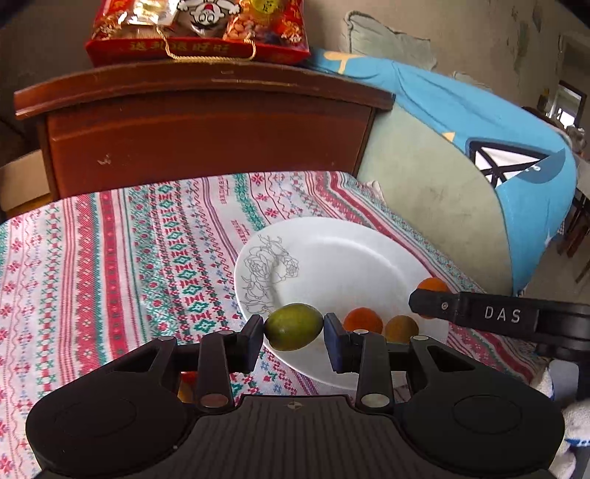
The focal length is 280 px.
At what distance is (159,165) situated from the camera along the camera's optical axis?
0.264 meters

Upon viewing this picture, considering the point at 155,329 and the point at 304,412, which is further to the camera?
the point at 155,329

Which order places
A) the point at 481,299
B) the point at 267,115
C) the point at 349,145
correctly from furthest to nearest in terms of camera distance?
the point at 349,145 → the point at 267,115 → the point at 481,299

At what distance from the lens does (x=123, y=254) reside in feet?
0.731

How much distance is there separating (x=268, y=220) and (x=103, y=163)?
0.200 metres

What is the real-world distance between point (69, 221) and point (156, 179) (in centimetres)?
11.4

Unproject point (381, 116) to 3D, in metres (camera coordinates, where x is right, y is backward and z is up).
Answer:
(0.140, -0.394, 0.224)

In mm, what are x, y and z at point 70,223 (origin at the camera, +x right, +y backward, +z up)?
(-244, -220, 32)

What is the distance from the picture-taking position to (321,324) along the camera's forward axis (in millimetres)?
147

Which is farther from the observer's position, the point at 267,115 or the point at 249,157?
the point at 249,157

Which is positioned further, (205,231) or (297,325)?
(205,231)

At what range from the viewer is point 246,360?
0.334 feet

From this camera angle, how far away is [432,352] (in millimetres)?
85

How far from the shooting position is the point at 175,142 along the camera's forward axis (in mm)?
257

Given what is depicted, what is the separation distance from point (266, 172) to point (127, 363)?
310 mm

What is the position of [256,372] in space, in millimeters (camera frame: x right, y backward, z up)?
(-28, -175, -82)

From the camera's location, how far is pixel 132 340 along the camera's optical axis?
0.542 ft

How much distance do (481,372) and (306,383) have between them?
0.438 ft

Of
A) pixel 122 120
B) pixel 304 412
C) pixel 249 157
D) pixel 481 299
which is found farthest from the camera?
pixel 249 157

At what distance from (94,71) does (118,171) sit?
11.6cm

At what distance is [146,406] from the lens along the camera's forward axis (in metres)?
0.052

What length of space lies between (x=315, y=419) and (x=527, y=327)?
0.105 metres

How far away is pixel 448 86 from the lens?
282mm
